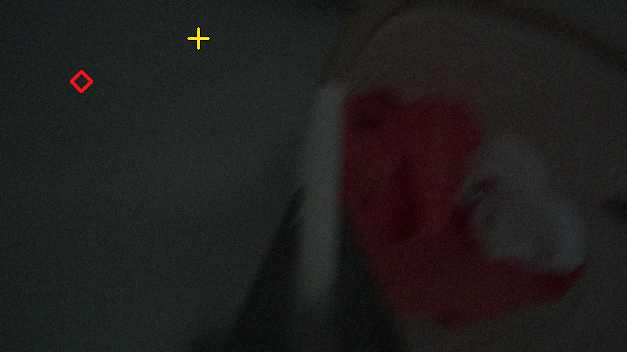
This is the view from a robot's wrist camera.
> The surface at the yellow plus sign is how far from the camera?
37.5 centimetres
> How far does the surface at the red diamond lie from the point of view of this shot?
32.5 centimetres
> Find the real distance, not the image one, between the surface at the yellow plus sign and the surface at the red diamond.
18.0 centimetres
